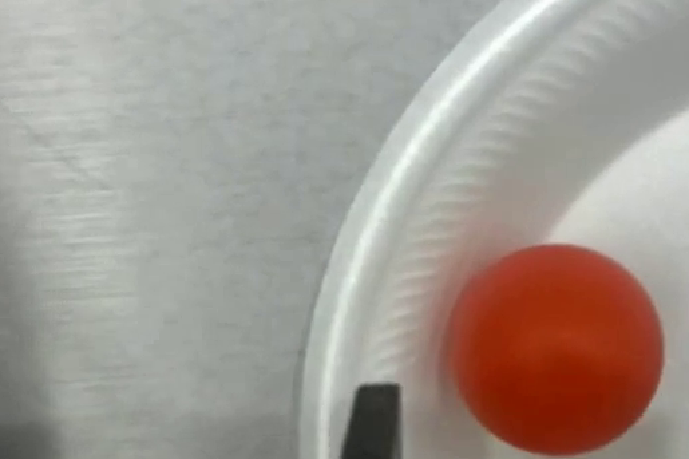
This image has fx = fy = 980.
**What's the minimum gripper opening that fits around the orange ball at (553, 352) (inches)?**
I'd put it at 1.5 in.

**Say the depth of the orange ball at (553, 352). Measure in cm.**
It's roughly 17.4 cm from the lens.

